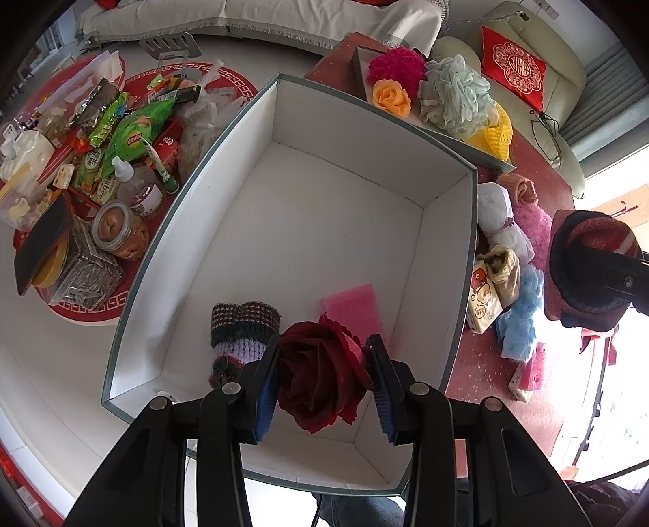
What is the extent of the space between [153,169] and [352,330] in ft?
1.428

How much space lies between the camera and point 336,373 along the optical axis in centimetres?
9.0

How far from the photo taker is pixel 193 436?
61 mm

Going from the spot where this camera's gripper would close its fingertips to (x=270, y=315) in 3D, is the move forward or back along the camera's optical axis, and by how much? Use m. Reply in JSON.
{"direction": "forward", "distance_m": 0.057}

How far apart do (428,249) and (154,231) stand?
0.448 meters

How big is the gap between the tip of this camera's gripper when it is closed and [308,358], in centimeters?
3.7

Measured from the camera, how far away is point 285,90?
0.180 m

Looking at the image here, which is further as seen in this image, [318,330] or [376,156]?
[376,156]

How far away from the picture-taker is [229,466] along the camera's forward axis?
1.76 inches

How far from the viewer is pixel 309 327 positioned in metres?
0.102

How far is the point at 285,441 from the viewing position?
176mm

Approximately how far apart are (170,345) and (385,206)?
0.265 meters

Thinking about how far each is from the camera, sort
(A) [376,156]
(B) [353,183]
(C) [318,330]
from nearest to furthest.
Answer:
(C) [318,330] → (A) [376,156] → (B) [353,183]

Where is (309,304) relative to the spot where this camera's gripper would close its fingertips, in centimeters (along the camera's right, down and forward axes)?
(-1.6, -0.9, 10.0)

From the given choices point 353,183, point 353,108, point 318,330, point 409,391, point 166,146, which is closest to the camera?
point 409,391

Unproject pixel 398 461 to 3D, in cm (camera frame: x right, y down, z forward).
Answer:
(5.3, 13.5, 14.1)

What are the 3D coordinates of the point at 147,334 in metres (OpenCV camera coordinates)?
(-0.127, 0.040, 0.140)

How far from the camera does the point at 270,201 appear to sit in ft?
0.793

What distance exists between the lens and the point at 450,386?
0.252 m

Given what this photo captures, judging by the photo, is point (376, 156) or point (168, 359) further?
point (376, 156)

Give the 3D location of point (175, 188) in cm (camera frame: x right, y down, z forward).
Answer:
(-28.4, -16.6, 38.7)

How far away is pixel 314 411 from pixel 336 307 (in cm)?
13.1

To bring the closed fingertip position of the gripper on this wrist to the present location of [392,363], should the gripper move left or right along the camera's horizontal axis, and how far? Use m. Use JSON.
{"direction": "right", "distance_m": 0.027}

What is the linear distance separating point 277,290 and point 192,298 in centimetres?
8.2

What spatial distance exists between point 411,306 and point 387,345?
0.153ft

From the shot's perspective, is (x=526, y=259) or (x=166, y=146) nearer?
(x=526, y=259)

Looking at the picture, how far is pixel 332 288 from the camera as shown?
0.782 feet
